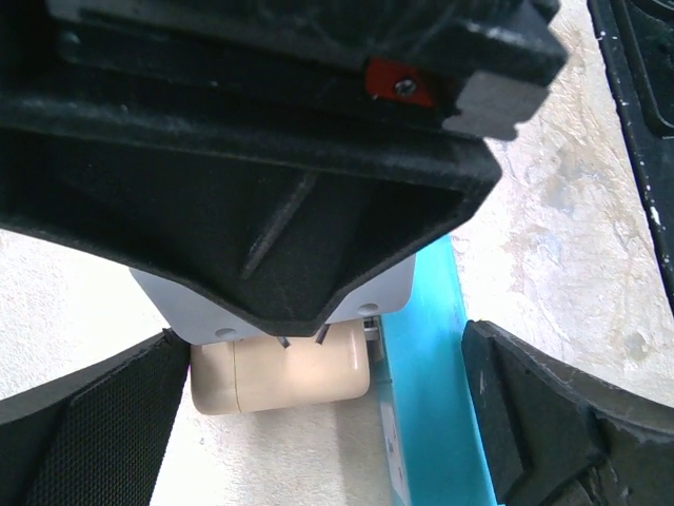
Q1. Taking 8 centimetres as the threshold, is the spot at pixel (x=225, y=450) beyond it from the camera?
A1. Yep.

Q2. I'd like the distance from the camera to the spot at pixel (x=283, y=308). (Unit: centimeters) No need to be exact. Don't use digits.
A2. Eleven centimetres.

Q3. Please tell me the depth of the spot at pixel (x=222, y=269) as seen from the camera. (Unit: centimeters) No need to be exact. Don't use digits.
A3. Nine centimetres.

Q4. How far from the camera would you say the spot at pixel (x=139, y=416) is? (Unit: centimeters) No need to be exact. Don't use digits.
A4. Eleven centimetres.

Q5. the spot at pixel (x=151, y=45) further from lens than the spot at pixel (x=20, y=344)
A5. Nope.

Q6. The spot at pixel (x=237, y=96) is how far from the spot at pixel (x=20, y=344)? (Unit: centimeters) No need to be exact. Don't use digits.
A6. Twenty centimetres.

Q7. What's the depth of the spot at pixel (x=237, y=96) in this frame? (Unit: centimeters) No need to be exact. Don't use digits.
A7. Five centimetres.

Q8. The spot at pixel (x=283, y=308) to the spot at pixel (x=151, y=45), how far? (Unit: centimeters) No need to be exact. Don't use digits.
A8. Seven centimetres.

